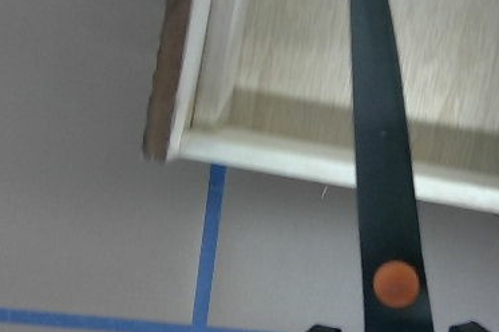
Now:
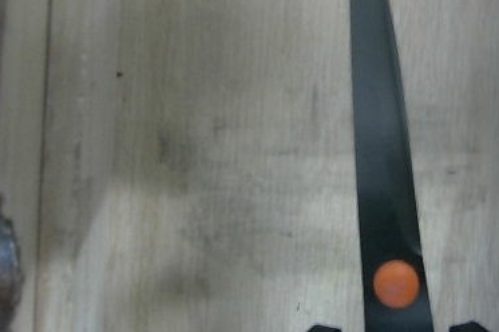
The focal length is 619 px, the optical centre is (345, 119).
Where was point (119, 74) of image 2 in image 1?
out of view
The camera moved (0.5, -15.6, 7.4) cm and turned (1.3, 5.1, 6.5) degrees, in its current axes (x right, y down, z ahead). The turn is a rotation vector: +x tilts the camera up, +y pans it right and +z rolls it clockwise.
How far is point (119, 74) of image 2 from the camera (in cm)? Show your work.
Same point in image 1: out of view, so can't triangulate
Estimated depth ≈ 20.4 cm
